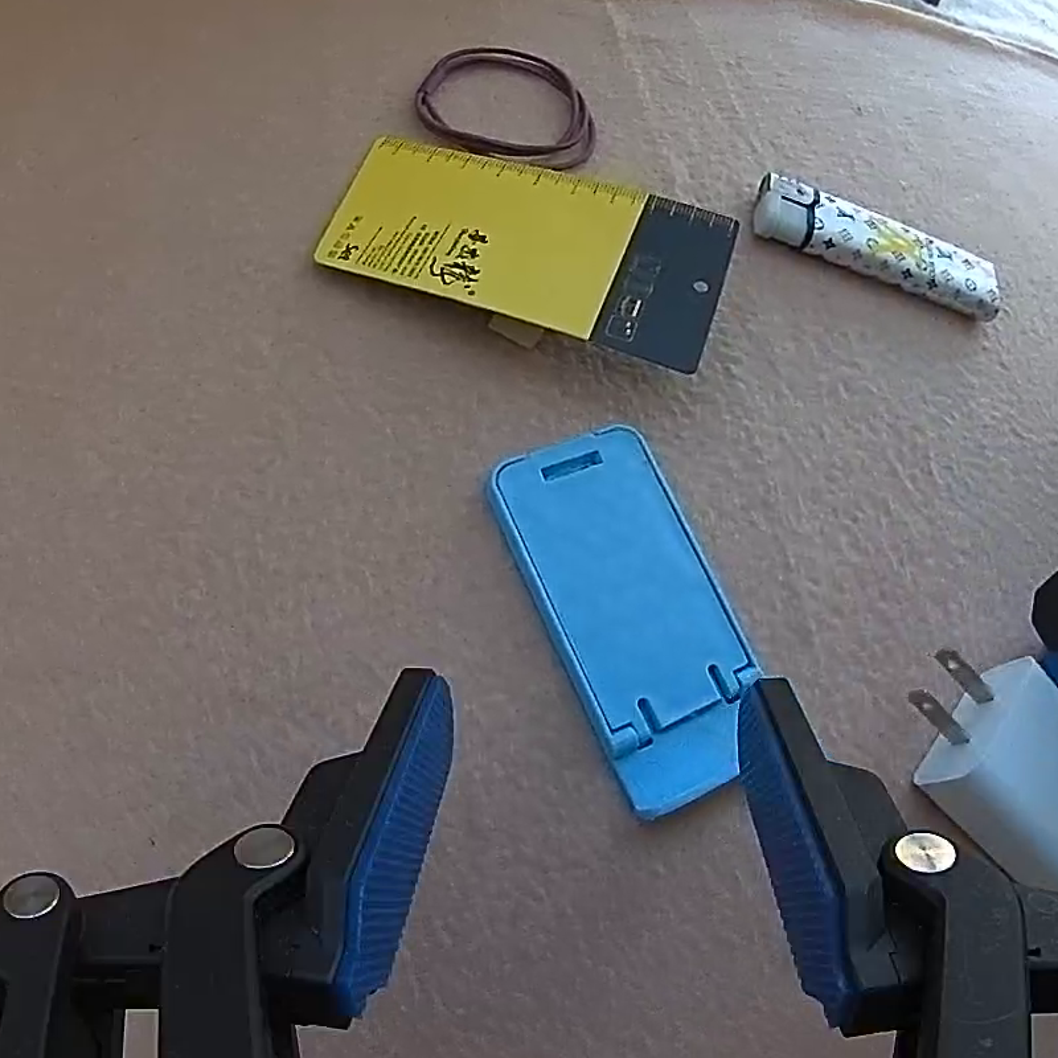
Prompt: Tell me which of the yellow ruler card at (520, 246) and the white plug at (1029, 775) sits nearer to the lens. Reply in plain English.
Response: The white plug is in front.

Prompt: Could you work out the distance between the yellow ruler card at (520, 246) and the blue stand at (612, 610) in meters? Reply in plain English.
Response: Looks like 0.085 m.

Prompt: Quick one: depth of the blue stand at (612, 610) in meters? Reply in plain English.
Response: Estimated at 0.159 m.

